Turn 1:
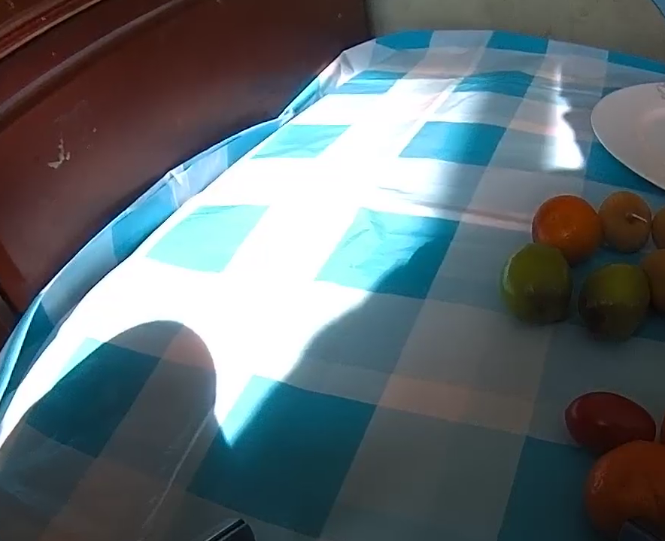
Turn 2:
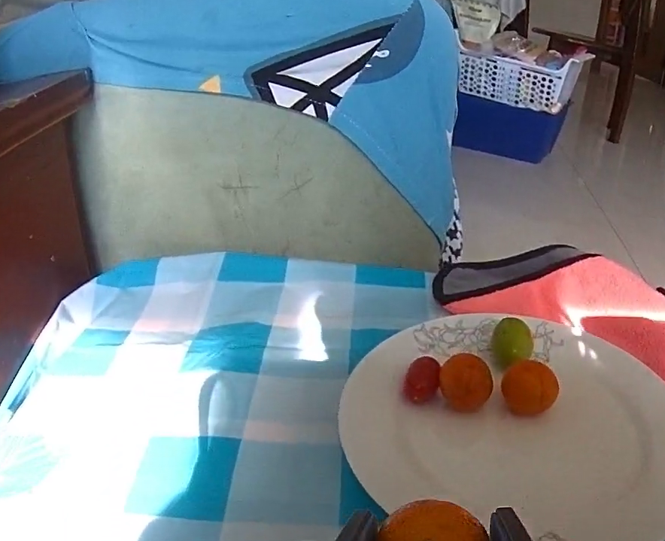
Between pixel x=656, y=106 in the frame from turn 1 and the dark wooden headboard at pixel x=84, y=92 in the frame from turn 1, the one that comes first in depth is the dark wooden headboard at pixel x=84, y=92 in the frame from turn 1.
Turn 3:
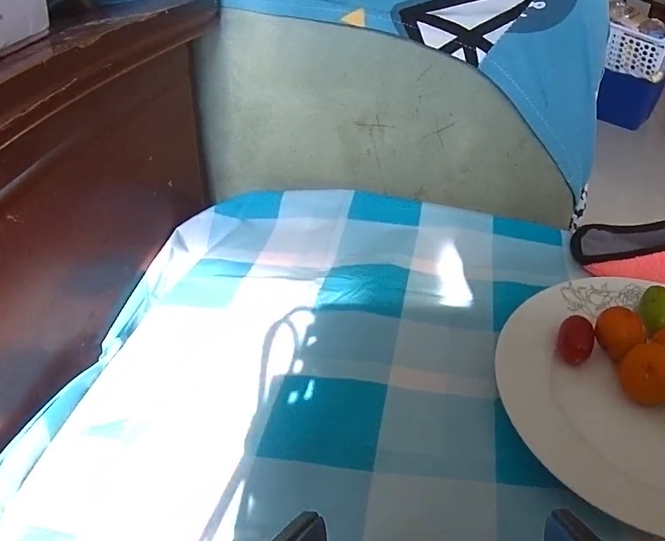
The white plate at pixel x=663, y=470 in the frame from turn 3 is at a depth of 22.1 centimetres.
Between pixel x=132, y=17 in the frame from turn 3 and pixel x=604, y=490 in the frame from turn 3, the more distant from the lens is pixel x=132, y=17 in the frame from turn 3.
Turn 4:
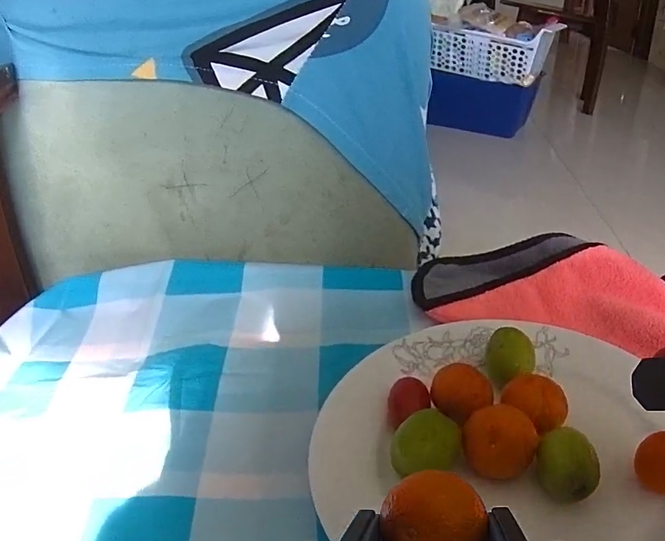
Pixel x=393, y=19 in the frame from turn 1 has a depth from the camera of 55.7 centimetres.
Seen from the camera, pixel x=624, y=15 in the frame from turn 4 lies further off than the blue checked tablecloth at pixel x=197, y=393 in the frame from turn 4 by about 356.6 centimetres.
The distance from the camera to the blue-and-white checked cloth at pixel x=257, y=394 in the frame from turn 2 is 33.2 centimetres.
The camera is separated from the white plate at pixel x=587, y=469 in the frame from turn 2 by 25.9 centimetres.
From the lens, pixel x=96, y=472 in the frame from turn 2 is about 28.0 centimetres away.
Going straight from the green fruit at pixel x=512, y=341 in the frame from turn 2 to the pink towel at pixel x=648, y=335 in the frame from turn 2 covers 10.4 centimetres.
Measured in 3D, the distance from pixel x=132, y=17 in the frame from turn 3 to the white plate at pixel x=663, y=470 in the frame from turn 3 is 40.0 centimetres.
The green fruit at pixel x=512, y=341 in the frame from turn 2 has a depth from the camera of 33.0 centimetres.
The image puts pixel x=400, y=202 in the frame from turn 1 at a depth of 30.5 centimetres.
